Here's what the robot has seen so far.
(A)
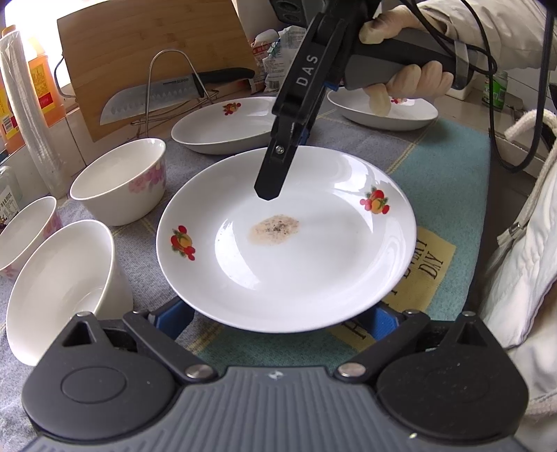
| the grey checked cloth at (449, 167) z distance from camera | 25.9 cm |
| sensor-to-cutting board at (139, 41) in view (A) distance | 30.0 cm |
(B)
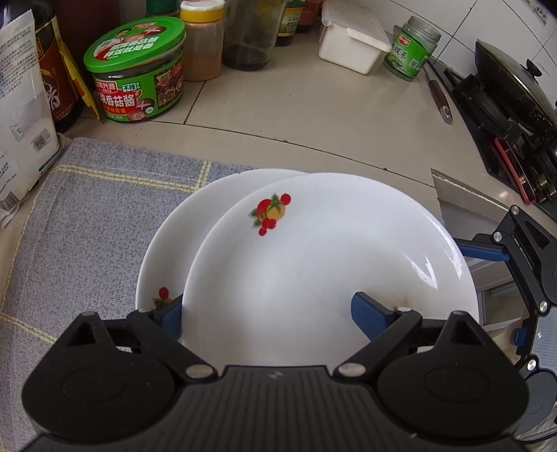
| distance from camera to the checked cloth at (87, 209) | 17.6 cm |
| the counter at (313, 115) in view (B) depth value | 27.4 cm |
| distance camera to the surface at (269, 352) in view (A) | 13.9 cm |
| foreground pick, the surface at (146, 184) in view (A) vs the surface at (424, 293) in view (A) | the surface at (424, 293) in view (A) |
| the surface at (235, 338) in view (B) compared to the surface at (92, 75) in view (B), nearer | the surface at (235, 338) in view (B) |
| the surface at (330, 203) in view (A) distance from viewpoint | 21.0 cm |
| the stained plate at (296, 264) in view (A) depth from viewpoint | 17.1 cm |
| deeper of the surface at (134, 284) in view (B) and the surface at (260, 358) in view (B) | the surface at (134, 284) in view (B) |
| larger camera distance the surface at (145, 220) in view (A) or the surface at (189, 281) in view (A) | the surface at (145, 220) in view (A) |
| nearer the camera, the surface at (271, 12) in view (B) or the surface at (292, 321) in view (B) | the surface at (292, 321) in view (B) |
